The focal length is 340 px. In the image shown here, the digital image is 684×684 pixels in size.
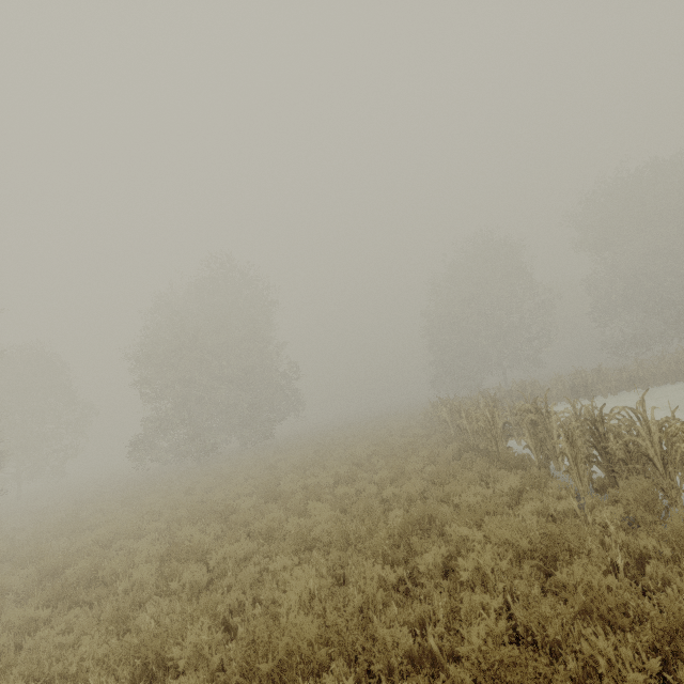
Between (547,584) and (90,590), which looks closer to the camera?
(547,584)

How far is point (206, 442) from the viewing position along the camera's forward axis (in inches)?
954

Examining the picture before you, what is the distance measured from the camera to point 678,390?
1827 centimetres

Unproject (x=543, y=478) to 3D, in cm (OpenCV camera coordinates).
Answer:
(452, 306, 767)

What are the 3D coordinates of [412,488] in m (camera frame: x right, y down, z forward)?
(1.65, 3.47, 8.08)

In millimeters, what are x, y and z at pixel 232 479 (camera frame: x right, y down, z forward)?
(-5027, 6303, 15695)

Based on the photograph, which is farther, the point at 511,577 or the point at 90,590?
the point at 90,590

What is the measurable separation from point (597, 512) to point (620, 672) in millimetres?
3640

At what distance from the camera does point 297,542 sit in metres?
6.72

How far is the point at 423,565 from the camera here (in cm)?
484

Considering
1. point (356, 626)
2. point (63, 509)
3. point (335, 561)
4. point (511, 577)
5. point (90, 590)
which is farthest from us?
point (63, 509)

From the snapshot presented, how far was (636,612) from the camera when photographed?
316 cm

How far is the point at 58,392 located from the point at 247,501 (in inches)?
1197

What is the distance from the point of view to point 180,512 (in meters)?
11.3

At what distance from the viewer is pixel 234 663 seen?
367 centimetres

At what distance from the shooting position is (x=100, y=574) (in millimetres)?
6750

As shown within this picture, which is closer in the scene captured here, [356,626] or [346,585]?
[356,626]

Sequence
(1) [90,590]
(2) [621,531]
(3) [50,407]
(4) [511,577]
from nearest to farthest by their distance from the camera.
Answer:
(4) [511,577]
(2) [621,531]
(1) [90,590]
(3) [50,407]

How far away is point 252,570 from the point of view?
618 cm

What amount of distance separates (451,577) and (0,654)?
6960 millimetres

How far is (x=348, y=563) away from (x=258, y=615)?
1.64 meters
